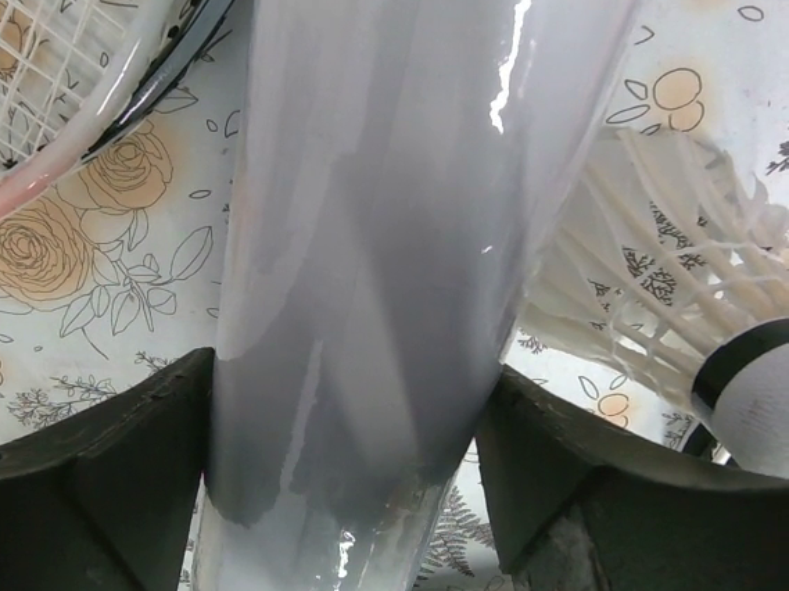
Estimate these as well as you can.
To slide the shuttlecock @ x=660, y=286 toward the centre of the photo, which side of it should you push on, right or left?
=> right
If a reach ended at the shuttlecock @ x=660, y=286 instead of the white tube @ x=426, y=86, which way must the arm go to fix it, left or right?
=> left
